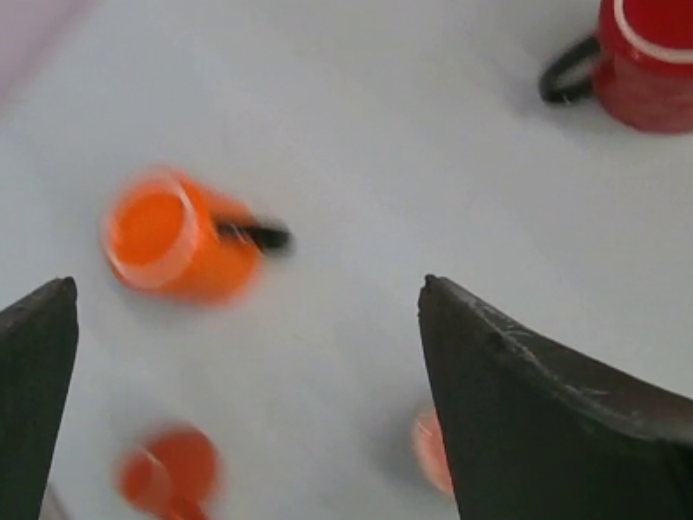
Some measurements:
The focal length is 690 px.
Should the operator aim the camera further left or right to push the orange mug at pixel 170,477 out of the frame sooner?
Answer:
right
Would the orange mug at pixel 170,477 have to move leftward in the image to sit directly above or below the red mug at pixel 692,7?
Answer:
no
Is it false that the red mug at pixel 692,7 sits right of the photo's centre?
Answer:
no
